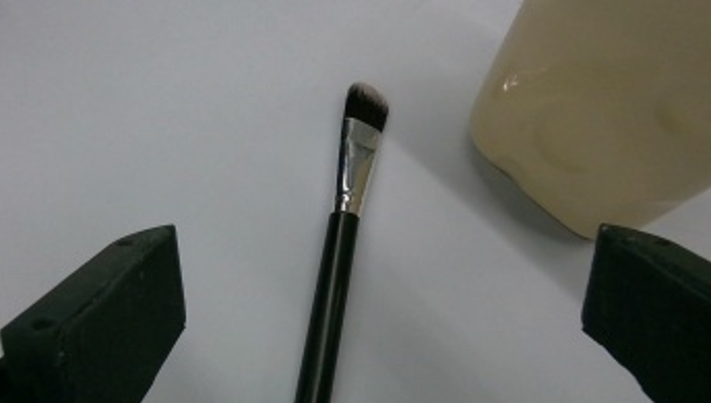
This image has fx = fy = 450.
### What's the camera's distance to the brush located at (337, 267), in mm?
163 mm from the camera.

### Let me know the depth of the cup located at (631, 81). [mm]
Close to 125 mm.

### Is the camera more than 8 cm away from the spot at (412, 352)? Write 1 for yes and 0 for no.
1

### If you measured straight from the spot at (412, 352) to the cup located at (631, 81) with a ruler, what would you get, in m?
Estimated: 0.108 m.

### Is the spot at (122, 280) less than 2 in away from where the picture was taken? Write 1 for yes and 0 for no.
0

